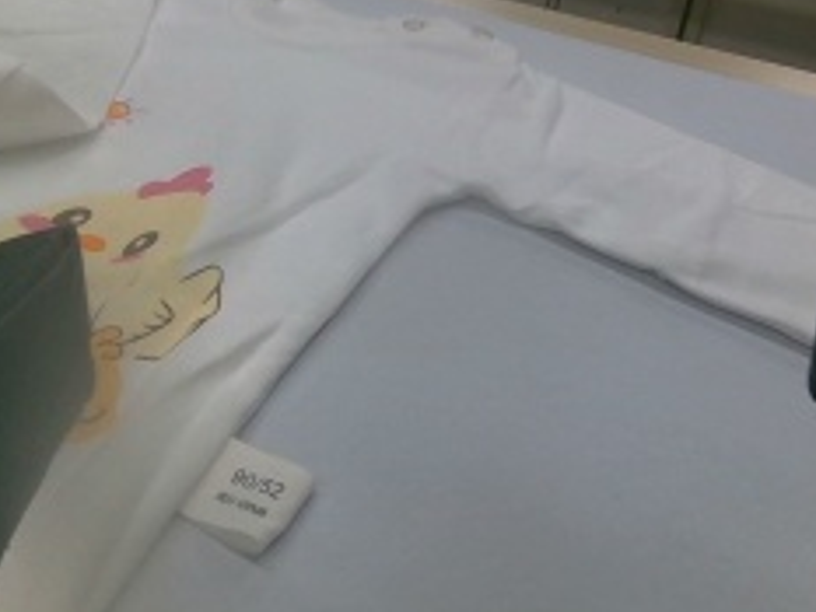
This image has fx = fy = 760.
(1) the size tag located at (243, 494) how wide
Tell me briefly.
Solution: Just about 2.2 cm.
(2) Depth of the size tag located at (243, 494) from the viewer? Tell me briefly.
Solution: Roughly 16.8 cm.
